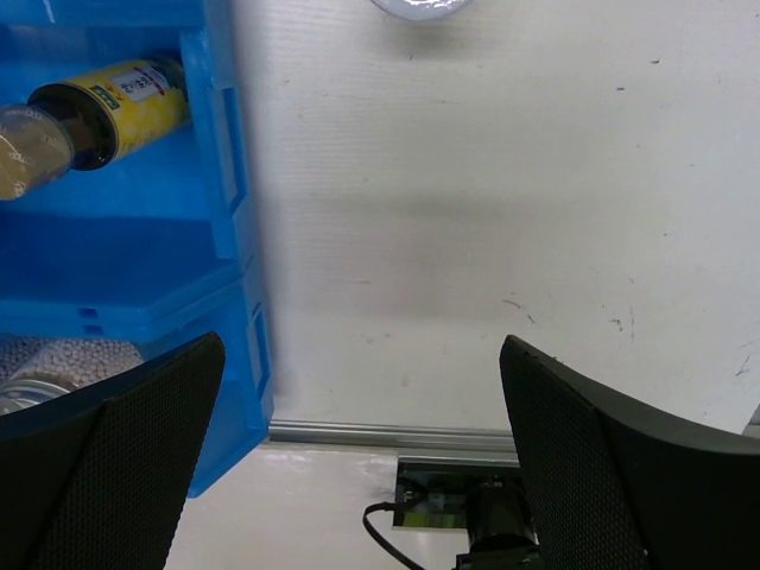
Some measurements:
From the tips of the fingers, how far forward along the approach axis is the metal rail at column 356, row 434 in centimeters? Number only. Answer: 10
The metal rail at column 356, row 434 — left of the gripper or not? Answer: yep
